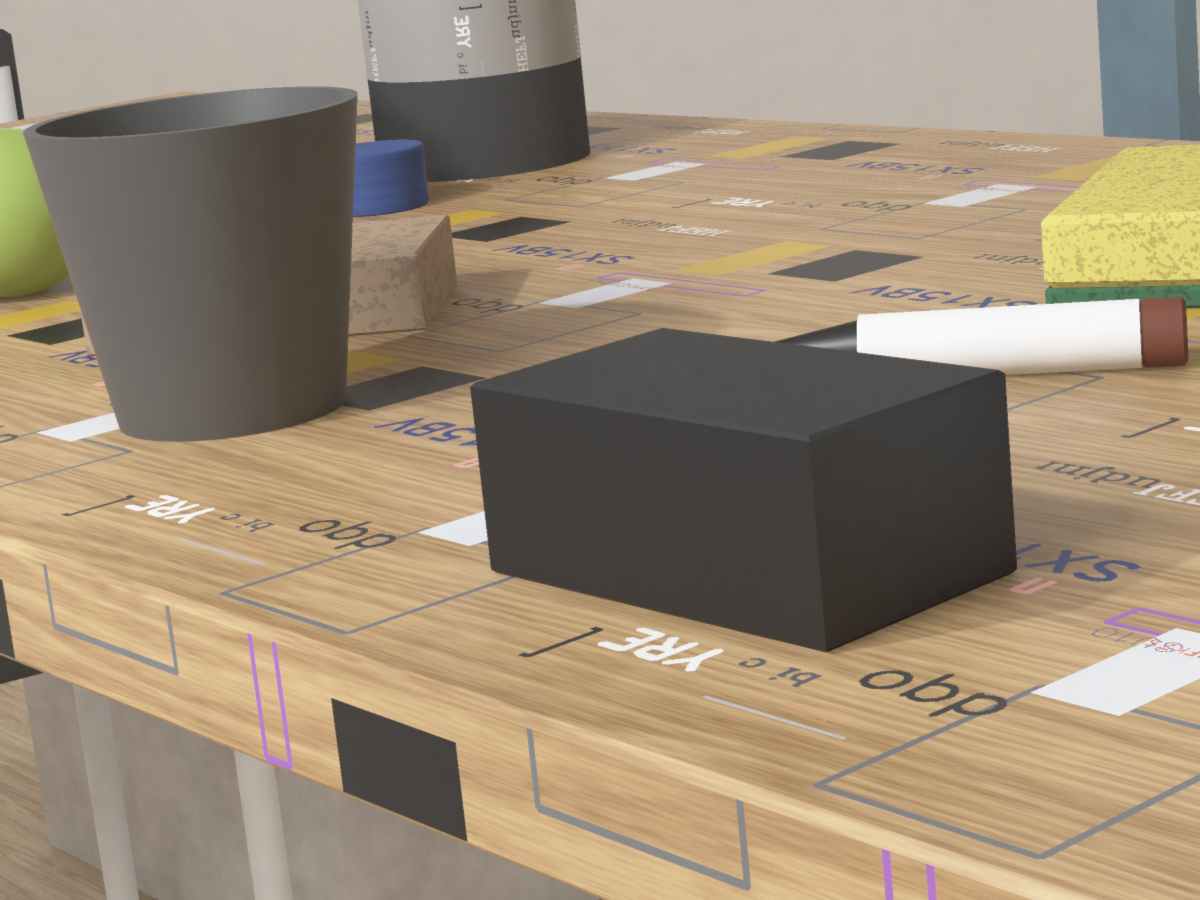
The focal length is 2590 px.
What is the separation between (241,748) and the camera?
1.663 feet

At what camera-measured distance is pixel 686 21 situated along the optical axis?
11.060ft

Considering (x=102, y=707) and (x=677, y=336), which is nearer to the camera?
(x=677, y=336)

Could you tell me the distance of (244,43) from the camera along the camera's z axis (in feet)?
11.58

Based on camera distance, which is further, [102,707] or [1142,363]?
[102,707]

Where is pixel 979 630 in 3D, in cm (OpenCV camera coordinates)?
(6.6, 3.1, 44.8)

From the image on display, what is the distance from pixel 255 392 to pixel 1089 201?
0.759 ft

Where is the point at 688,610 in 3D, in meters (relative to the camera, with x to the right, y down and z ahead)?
(0.016, 0.029, 0.467)

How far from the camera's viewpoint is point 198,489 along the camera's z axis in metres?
0.60

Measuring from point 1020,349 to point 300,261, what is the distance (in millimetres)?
176

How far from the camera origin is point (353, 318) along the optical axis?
2.454ft

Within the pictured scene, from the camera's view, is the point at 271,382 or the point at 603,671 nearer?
the point at 603,671

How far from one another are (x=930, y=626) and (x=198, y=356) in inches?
9.61

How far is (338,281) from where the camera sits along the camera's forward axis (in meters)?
0.65

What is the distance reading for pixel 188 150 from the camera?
2.008 ft

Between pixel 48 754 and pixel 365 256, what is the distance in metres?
1.96

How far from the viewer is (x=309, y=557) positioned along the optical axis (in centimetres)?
53.3
